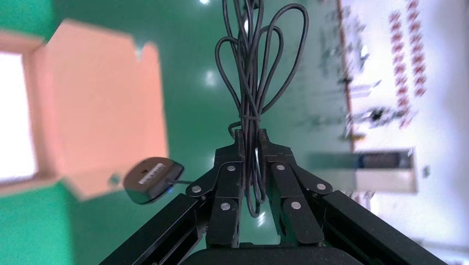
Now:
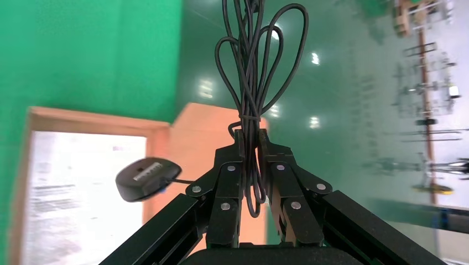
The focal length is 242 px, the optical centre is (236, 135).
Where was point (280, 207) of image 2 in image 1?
on the gripper
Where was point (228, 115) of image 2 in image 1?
[111, 39]
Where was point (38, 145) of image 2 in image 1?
out of view
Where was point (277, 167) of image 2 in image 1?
on the gripper
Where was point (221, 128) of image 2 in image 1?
[105, 50]
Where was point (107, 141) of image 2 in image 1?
out of view
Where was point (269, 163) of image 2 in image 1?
on the gripper
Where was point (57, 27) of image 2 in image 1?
out of view
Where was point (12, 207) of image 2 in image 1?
out of view
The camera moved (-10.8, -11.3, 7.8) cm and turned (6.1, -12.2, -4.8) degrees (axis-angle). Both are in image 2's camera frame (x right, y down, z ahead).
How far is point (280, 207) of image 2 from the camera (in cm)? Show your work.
Match in image 1: it moves with the camera, so can't triangulate
Depth by eye ≈ 9.5 cm
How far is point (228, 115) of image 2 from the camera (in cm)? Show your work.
Match in image 1: (111, 39)
Lens distortion: small
Without the rotation = (111, 39) rotated by (-6.1, 12.2, 4.8) degrees = (180, 67)
Disparity in x = 180 − 228 = -48 px
Pixels from centre = 180 − 236 = -56 px
Depth = (focal length × move right − pixels from centre × move ahead) / disparity = (242 × (-10.8) − (-56) × 7.8) / (-48) = (-2613.6 − (-436.8)) / (-48) = -2176.8 / (-48) = 45.4 cm
